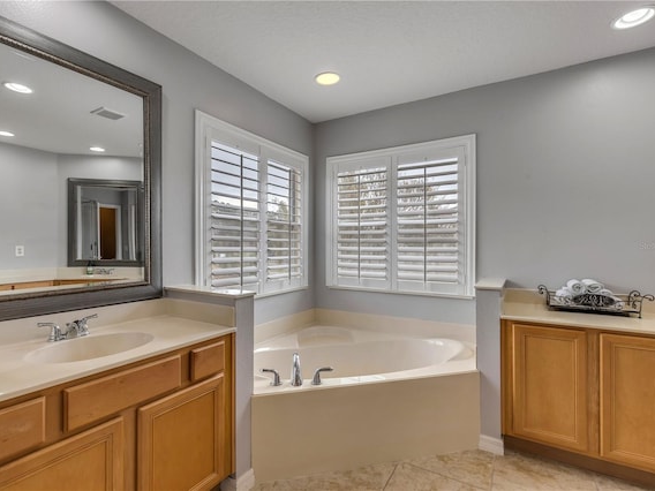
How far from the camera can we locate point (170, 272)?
2096mm

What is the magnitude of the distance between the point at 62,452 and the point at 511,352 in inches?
90.4

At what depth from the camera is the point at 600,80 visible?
8.08 ft

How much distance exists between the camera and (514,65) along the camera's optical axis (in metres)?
2.50

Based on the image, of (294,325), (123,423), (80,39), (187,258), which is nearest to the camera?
(123,423)

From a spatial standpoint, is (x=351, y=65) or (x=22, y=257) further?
(x=351, y=65)

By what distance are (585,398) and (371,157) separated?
2.30 m

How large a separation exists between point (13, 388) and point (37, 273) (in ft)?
2.40

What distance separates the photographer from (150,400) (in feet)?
4.60

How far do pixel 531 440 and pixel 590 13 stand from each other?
8.18ft

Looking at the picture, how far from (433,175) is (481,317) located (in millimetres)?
1260

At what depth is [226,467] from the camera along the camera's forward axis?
1.76 meters

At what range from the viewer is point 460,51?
2.29 m

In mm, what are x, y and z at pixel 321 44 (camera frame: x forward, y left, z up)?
(2163, 44, 1250)

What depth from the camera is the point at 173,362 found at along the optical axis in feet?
4.87

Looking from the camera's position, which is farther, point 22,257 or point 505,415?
point 505,415

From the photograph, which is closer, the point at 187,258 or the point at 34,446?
the point at 34,446

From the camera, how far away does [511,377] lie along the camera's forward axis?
7.30ft

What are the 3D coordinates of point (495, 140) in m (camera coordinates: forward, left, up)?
(2.77, -1.30, 0.82)

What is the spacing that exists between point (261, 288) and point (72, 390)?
5.64 feet

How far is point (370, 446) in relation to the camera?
207cm

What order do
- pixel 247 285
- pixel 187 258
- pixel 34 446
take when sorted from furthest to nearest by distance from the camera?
pixel 247 285
pixel 187 258
pixel 34 446

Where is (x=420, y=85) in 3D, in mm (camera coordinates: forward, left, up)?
(2765, -721, 1251)
